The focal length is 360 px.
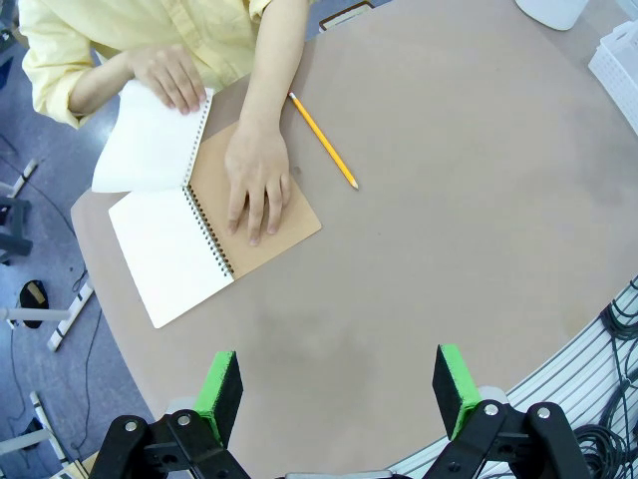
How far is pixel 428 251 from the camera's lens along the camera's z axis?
45.0cm

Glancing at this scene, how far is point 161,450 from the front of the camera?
8.4 cm

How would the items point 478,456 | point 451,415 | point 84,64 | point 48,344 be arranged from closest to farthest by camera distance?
point 478,456 → point 451,415 → point 84,64 → point 48,344

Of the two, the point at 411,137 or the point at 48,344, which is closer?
the point at 411,137

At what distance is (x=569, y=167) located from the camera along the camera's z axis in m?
0.437

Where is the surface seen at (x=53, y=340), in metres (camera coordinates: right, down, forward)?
(-1.370, 0.501, 1.465)

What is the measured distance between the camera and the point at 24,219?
1.614m

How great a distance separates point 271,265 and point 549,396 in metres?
0.544

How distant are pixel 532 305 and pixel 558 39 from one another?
0.472 m

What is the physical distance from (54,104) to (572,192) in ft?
2.678

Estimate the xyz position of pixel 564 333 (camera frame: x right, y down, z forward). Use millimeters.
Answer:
(343, 125, 409)

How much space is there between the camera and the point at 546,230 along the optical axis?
431 mm

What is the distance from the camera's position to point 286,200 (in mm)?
471

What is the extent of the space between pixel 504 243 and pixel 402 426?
276 millimetres

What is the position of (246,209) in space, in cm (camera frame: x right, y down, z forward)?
(-9.8, -4.8, 48.6)

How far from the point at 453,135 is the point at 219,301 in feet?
1.304

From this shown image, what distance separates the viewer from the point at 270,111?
462 millimetres

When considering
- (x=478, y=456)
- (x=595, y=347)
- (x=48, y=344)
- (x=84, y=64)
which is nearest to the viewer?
(x=478, y=456)

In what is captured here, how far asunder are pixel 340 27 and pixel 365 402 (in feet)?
1.848

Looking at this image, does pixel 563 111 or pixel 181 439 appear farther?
pixel 563 111

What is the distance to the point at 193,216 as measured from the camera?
0.493m

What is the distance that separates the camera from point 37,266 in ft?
5.107

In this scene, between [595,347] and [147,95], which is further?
[595,347]
